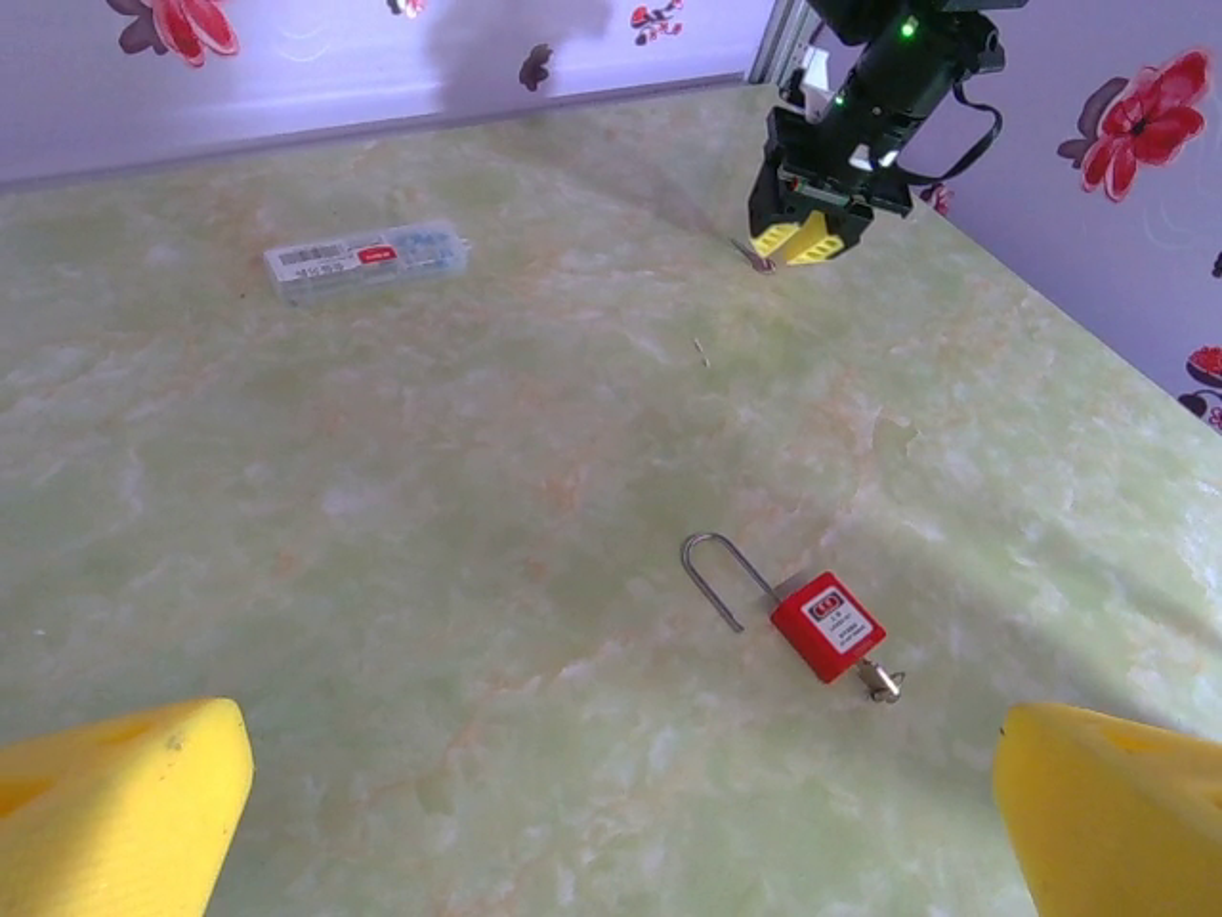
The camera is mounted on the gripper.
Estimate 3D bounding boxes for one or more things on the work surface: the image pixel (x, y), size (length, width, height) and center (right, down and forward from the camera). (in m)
1. red padlock: [823, 619]; [0.129, 0.047, 0.021]; [0.095, 0.081, 0.397] m

